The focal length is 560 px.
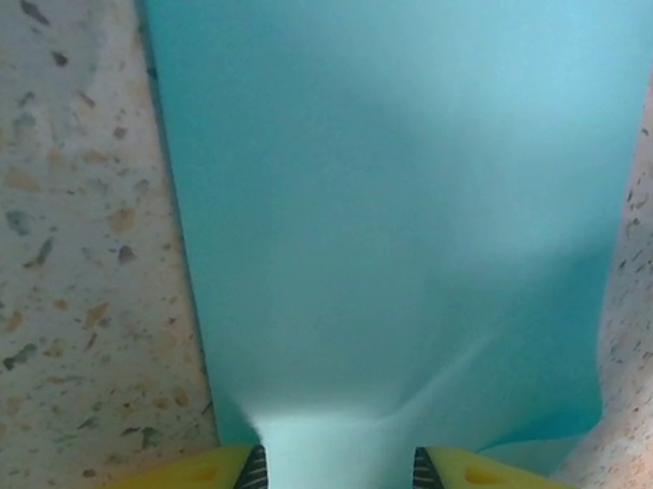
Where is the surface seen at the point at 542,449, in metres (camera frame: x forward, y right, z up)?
(0.143, 0.056, -0.053)

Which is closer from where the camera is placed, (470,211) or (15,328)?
(15,328)

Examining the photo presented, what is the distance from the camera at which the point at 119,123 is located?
0.064 meters

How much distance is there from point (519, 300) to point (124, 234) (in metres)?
0.080

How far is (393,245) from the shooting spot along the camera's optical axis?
0.091 meters

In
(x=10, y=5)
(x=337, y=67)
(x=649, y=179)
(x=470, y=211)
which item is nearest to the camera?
(x=10, y=5)

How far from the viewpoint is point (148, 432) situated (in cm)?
8.1

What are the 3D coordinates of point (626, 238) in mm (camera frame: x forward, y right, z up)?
(128, 69, 1)

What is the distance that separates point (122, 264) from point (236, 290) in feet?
0.054

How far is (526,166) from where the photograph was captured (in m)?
0.102

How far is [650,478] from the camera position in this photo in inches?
7.57

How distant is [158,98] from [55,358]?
0.113ft

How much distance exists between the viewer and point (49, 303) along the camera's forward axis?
0.220 feet

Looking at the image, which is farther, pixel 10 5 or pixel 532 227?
pixel 532 227

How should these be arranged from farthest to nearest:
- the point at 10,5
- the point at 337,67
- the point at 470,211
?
the point at 470,211
the point at 337,67
the point at 10,5

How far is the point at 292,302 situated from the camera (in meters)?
0.085

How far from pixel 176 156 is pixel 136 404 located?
1.39 inches

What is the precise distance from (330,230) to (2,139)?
44mm

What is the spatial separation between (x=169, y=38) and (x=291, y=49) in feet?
0.050

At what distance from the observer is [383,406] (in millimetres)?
104

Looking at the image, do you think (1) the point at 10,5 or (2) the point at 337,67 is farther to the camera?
(2) the point at 337,67

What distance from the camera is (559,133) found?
0.103 meters

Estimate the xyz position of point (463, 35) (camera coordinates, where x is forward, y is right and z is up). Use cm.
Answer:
(8.4, 2.0, 3.1)
